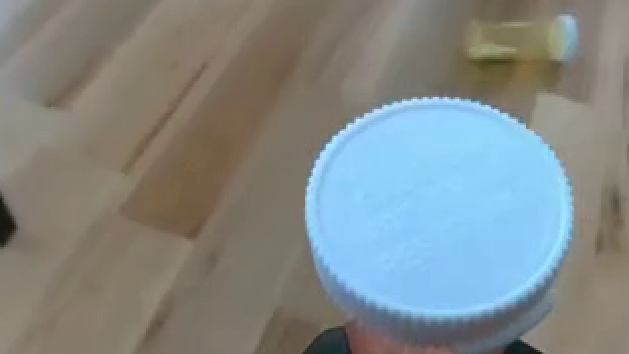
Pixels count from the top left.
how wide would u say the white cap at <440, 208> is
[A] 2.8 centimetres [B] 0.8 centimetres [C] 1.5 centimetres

[A] 2.8 centimetres

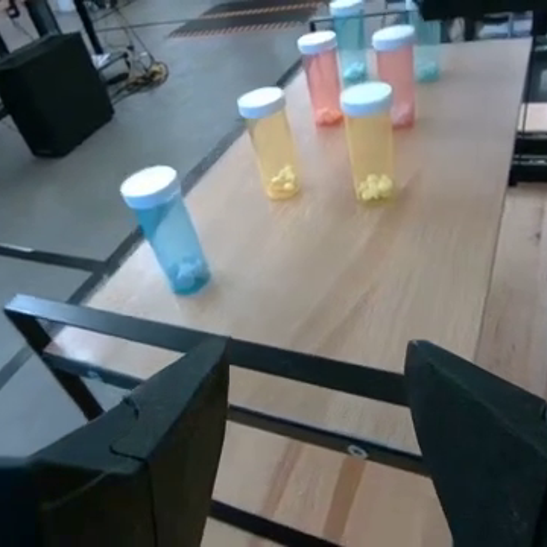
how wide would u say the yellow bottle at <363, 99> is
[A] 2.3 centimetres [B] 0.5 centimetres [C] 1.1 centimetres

[A] 2.3 centimetres

